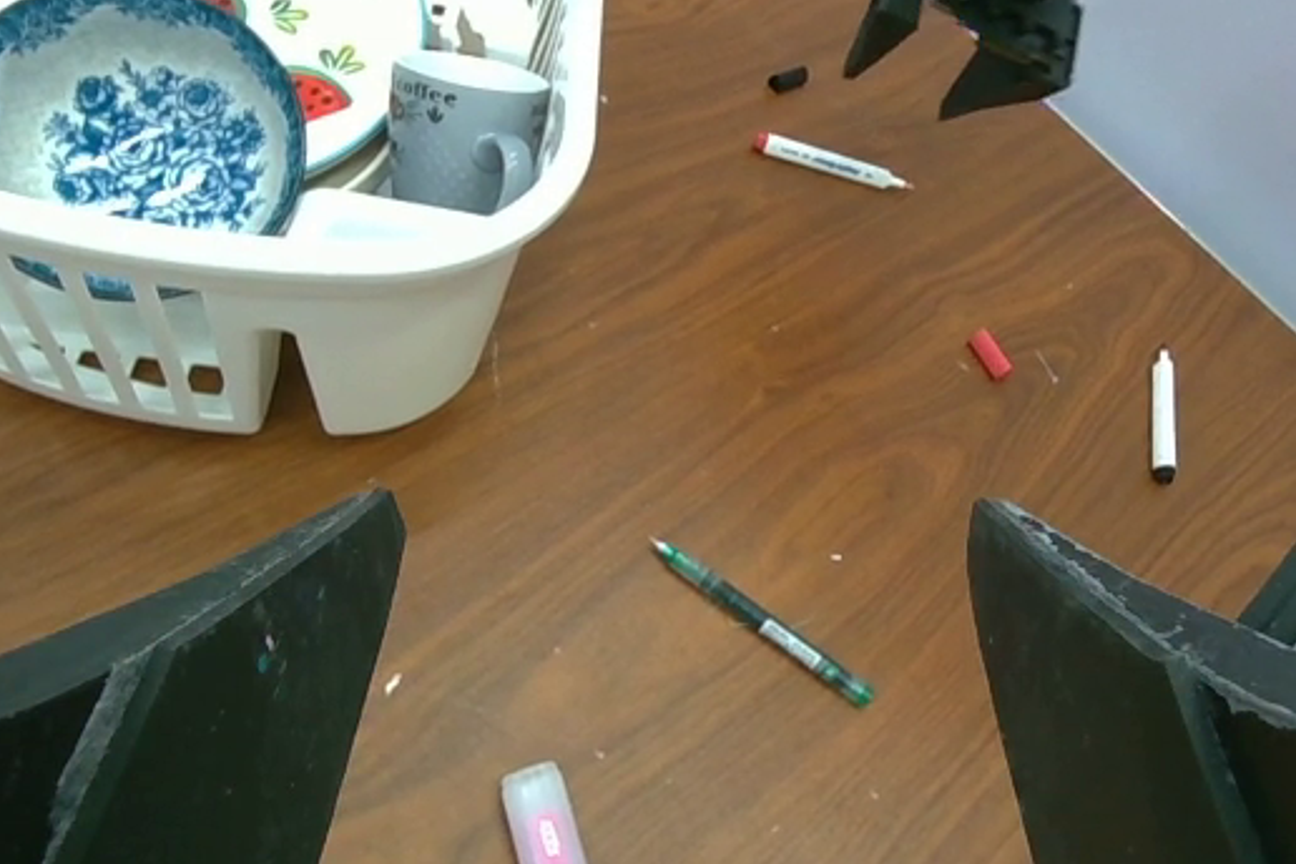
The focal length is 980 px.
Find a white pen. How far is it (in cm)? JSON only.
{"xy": [782, 149], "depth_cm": 64.4}
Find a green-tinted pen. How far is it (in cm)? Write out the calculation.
Position in the image: (681, 563)
Opposite edges: (651, 541), (868, 699)
Size in pixels = sqrt((868 - 651)^2 + (699 - 541)^2) = 268 px
Real size ≈ 12.1 cm
Distance from the camera = focal length * real size / size in pixels = 980 * 12.1 / 268 = 44.2 cm
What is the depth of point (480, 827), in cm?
36.9
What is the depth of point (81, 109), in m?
0.380
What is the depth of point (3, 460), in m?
0.391
